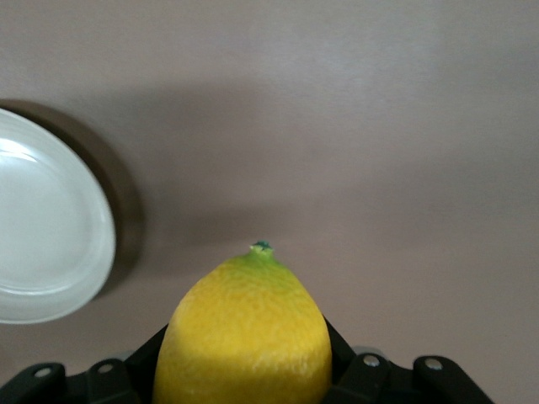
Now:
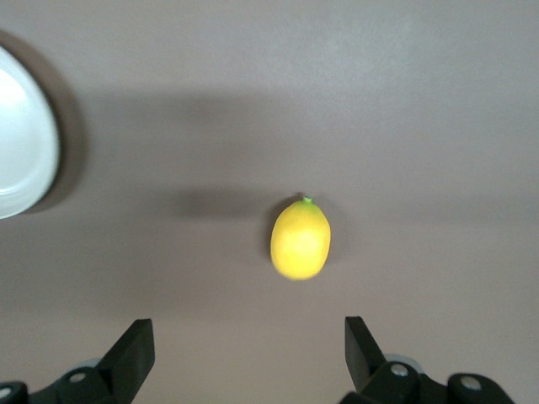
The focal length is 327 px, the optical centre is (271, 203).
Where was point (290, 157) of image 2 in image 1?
[399, 203]
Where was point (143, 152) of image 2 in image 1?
[238, 218]
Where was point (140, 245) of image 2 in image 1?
hidden
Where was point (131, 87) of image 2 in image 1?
[223, 152]
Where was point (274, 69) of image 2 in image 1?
[380, 112]
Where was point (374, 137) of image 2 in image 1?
[491, 170]
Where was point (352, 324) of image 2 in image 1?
on the gripper
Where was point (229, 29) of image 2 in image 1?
[329, 76]
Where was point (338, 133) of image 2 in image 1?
[451, 171]
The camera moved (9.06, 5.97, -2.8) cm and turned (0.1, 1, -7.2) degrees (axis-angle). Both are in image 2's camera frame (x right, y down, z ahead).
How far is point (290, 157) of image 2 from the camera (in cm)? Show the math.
Match in image 1: (399, 203)
Lens distortion: small
With the camera's turn undone = (399, 203) rotated by (-0.1, -1, 7.2) degrees = (391, 219)
Disparity in x = 391 - 290 = 101 px
Pixels from centre = 391 - 271 = 120 px
Depth = (focal length * move right - pixels from centre * move ahead) / disparity = (327 * 9.06 - 120 * (-2.8)) / 101 = (2962.62 - (-336)) / 101 = 3298.62 / 101 = 32.7 cm
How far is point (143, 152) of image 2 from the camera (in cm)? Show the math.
Match in image 1: (238, 218)
Lens distortion: small
With the camera's turn undone = (238, 218) rotated by (-0.1, -1, 7.2) degrees = (231, 214)
Disparity in x = 231 - 143 = 88 px
Pixels from centre = 231 - 271 = -40 px
Depth = (focal length * move right - pixels from centre * move ahead) / disparity = (327 * 9.06 - (-40) * (-2.8)) / 88 = (2962.62 - 112) / 88 = 2850.62 / 88 = 32.4 cm
